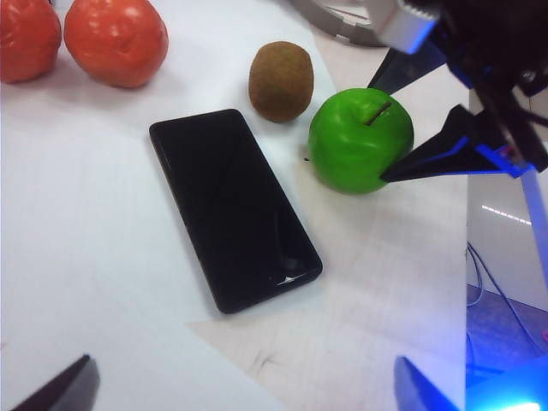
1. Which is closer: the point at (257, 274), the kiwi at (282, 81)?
The closer one is the point at (257, 274).
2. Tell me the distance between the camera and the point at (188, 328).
Estimated at 25.0cm.
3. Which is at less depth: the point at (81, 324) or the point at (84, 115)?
It's the point at (81, 324).
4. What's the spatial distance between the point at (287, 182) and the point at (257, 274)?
Straight line: 9.1cm.
